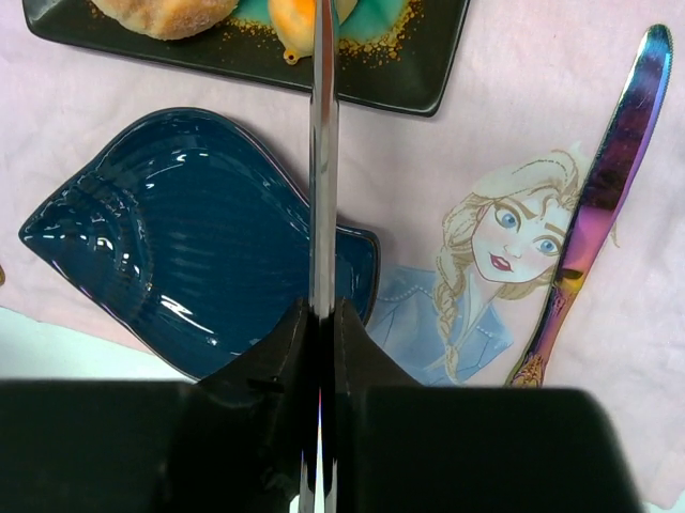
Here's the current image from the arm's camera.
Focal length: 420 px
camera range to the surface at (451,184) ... 207 mm
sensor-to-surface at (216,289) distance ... 246 mm
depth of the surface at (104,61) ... 223 mm
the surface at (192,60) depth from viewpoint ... 198 mm
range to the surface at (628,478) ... 30 mm
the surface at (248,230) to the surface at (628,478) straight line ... 210 mm
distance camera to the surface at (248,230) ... 224 mm
